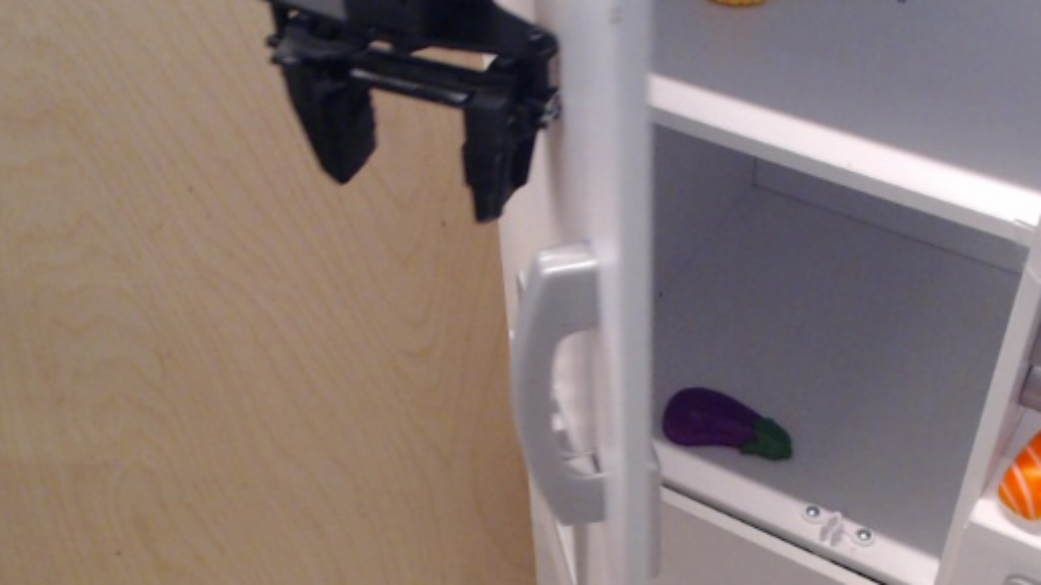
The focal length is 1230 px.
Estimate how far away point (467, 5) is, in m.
0.387
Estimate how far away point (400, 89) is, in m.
0.400
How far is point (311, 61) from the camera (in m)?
0.397
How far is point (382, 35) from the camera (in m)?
0.375
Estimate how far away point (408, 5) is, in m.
0.366
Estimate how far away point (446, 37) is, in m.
0.374
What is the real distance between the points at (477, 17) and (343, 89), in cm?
6.0
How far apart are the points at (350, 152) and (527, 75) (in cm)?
8.4
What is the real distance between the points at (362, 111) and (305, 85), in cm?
3.1
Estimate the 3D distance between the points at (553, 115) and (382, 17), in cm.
6.0
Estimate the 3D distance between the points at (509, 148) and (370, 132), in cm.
7.5
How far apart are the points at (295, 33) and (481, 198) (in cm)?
8.0
